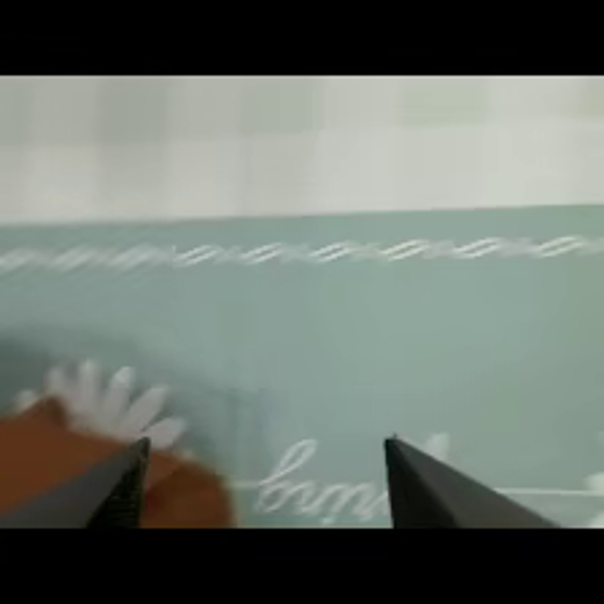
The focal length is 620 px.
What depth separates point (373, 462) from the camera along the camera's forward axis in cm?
32.4

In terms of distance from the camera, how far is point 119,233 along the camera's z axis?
0.34 meters

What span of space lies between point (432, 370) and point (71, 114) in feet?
0.79

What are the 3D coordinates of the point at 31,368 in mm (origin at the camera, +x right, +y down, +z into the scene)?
(-132, 19, 352)

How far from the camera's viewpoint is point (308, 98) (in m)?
0.32

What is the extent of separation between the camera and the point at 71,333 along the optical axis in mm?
348

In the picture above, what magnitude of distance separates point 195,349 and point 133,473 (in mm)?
166

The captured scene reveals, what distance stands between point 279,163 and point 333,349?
0.335 ft

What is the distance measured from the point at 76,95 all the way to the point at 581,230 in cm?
27.2

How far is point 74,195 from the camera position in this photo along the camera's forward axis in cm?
34.5

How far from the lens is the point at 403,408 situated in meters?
0.32

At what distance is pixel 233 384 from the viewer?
1.100 ft

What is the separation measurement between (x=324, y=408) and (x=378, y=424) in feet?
0.10

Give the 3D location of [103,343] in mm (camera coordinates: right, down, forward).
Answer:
(-88, 5, 345)

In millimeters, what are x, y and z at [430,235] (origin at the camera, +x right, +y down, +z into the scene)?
(85, -51, 314)

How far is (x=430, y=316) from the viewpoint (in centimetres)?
31.6

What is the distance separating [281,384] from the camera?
13.01 inches
